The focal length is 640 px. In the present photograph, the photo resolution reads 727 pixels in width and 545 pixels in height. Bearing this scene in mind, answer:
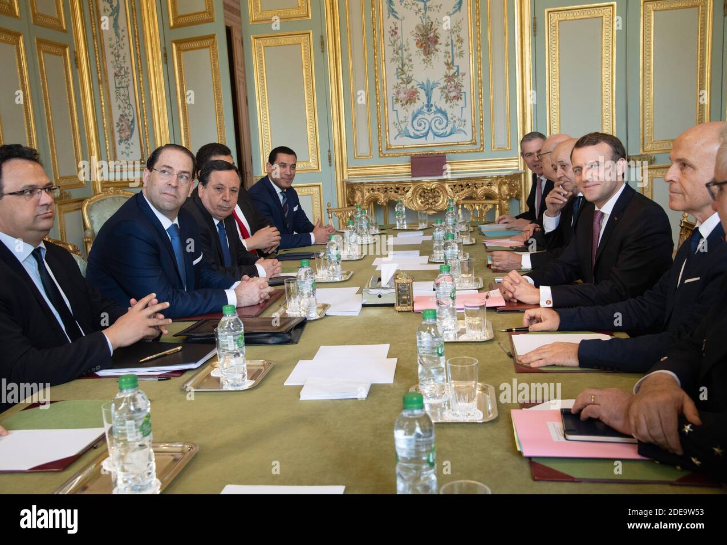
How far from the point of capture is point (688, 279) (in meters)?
1.95

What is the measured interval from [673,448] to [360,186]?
218 inches

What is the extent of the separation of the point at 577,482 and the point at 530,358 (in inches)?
24.5

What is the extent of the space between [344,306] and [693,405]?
4.49 feet

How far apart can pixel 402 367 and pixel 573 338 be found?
535 mm

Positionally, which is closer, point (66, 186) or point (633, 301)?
point (633, 301)

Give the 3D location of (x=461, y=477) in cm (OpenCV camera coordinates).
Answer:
(17, 36, 112)

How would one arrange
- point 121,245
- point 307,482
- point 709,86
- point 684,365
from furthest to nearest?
point 709,86 > point 121,245 > point 684,365 > point 307,482

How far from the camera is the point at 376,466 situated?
118cm

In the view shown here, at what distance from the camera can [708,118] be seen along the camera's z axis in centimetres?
598

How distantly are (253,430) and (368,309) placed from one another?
1.10 metres

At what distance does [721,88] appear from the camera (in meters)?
5.90

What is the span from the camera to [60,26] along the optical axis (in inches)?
236

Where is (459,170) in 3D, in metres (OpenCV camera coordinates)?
(0.96, -1.02, 6.42)

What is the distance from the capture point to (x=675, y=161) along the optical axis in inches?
82.0

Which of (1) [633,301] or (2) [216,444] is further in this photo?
(1) [633,301]

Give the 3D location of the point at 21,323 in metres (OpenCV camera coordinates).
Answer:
(-1.03, 0.15, 1.95)

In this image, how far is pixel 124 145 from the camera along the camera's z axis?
21.6 ft

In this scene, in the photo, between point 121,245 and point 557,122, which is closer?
point 121,245

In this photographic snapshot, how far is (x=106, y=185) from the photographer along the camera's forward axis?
654 centimetres

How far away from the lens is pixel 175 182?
9.04 feet

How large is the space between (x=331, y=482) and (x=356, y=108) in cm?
581

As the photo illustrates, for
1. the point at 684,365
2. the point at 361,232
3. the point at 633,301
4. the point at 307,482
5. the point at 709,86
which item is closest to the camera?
the point at 307,482
